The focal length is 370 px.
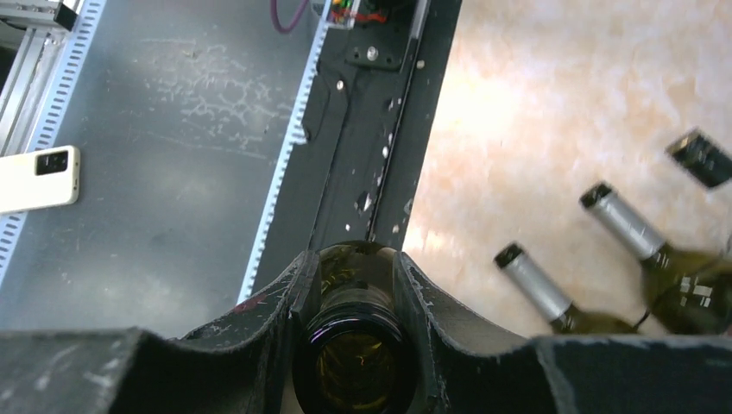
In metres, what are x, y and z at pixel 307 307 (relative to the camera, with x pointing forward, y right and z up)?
(0.098, -0.015, -0.026)

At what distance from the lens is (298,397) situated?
7.8 cm

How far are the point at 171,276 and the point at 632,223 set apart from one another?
0.487 metres

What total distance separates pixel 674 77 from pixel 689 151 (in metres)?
0.123

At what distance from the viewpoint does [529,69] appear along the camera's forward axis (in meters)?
0.415

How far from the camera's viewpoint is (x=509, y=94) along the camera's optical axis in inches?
16.34

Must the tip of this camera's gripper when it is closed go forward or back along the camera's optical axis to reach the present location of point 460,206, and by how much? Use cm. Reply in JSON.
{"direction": "forward", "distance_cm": 25.6}

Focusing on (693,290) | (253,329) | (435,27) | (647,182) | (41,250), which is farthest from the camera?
(41,250)

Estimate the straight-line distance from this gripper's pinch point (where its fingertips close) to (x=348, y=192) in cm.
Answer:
28.4

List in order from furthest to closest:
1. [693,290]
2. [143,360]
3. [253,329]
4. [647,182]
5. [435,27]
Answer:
[435,27], [647,182], [693,290], [253,329], [143,360]

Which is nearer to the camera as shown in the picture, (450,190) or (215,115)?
(450,190)

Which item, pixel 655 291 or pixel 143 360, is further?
pixel 655 291

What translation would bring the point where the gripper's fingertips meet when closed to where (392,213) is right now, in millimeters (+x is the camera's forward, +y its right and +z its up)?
(279, 34, 16)

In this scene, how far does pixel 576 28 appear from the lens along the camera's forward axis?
0.412 meters

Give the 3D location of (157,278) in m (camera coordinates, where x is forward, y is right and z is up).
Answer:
(0.454, -0.256, -0.084)

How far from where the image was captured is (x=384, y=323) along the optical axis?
0.098m

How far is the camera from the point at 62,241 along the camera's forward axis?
0.489m

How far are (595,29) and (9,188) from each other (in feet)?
2.528

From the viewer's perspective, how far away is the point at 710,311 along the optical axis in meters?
0.279

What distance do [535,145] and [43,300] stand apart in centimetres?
63.4

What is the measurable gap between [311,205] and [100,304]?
29.8 cm

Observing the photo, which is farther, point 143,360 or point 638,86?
point 638,86

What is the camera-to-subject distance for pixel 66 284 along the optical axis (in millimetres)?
476

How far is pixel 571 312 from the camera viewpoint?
0.311 metres

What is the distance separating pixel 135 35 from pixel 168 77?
96 mm

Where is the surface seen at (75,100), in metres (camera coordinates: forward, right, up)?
(0.526, -0.415, 0.156)

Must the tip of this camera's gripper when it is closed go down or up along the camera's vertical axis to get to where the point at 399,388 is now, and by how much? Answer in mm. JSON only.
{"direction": "down", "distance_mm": 25}
